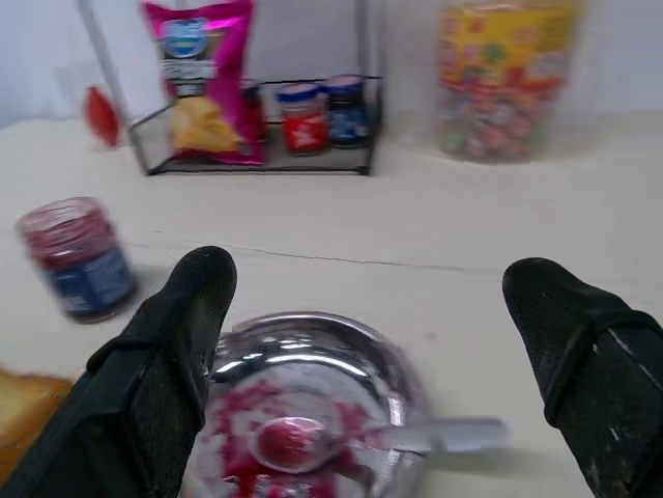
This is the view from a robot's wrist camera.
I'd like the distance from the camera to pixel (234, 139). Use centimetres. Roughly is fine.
51 centimetres
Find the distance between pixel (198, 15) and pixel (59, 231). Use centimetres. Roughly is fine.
33 centimetres
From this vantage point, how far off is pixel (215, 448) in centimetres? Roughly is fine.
21 centimetres
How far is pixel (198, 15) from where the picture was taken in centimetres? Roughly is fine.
47 centimetres
